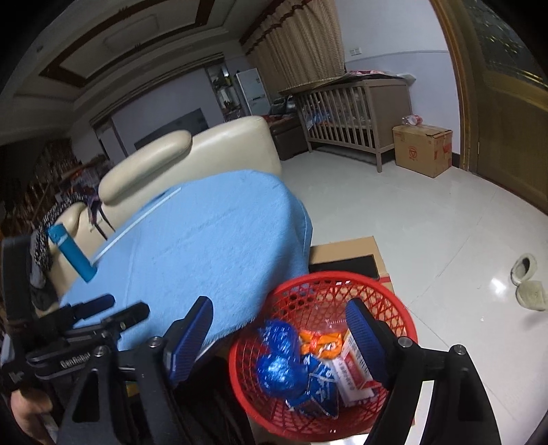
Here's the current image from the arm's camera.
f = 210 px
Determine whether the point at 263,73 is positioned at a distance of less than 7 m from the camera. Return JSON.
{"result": true}
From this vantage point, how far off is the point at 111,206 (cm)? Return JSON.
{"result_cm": 76.8}
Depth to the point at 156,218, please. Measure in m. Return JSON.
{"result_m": 0.642}
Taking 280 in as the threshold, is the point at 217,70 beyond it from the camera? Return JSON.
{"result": false}
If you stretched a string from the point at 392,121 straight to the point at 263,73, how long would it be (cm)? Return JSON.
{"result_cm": 336.0}
